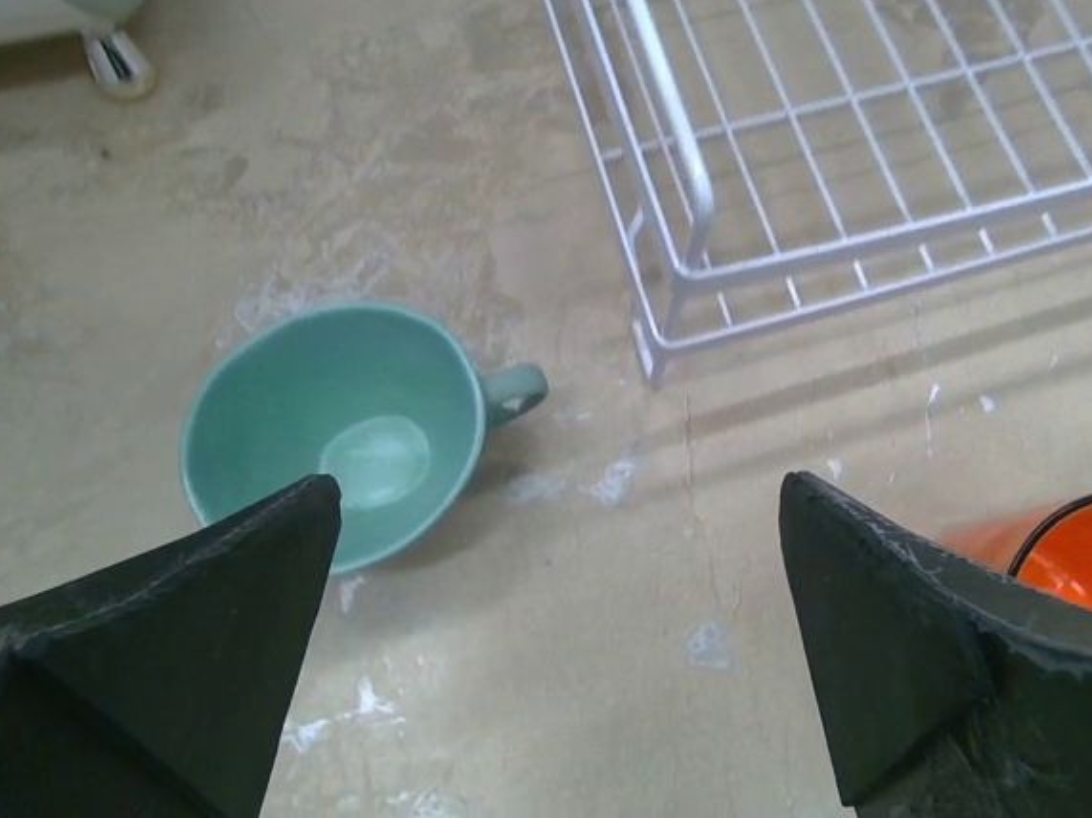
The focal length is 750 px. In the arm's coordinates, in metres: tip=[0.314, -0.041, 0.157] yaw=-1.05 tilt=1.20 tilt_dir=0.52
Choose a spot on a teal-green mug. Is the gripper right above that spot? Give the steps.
Teal-green mug: at (362, 392)
Where the gripper would land: (570, 565)
Gap right in the picture ~ -0.077 m
Gap up in the picture ~ 0.060 m
Picture right, in the arm's axes = (cos(yaw), sin(yaw)) = (cos(-1.05), sin(-1.05)) = (0.498, -0.867)
Picture up, in the arm's axes = (-sin(yaw), cos(yaw)) = (0.867, 0.498)
Move = gap right * picture right + gap up * picture up = -0.077 * (0.498, -0.867) + 0.060 * (0.867, 0.498) = (0.014, 0.097) m
Target = tip + move = (0.314, -0.041) + (0.014, 0.097) = (0.328, 0.056) m
Distance to move = sqrt(0.014**2 + 0.097**2) = 0.098 m
Lined up (within 0.02 m)? 0.098 >= 0.02, so no
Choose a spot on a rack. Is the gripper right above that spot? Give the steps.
Rack: at (850, 102)
Where the gripper would land: (570, 565)
Gap right in the picture ~ 0.130 m
Gap up in the picture ~ 0.211 m
Picture right, in the arm's axes = (cos(yaw), sin(yaw)) = (cos(-1.05), sin(-1.05)) = (0.498, -0.867)
Picture up, in the arm's axes = (-sin(yaw), cos(yaw)) = (0.867, 0.498)
Move = gap right * picture right + gap up * picture up = 0.130 * (0.498, -0.867) + 0.211 * (0.867, 0.498) = (0.248, -0.008) m
Target = tip + move = (0.314, -0.041) + (0.248, -0.008) = (0.562, -0.049) m
Distance to move = sqrt(0.248**2 + (-0.008)**2) = 0.248 m
Lined up (within 0.02 m)? 0.248 >= 0.02, so no
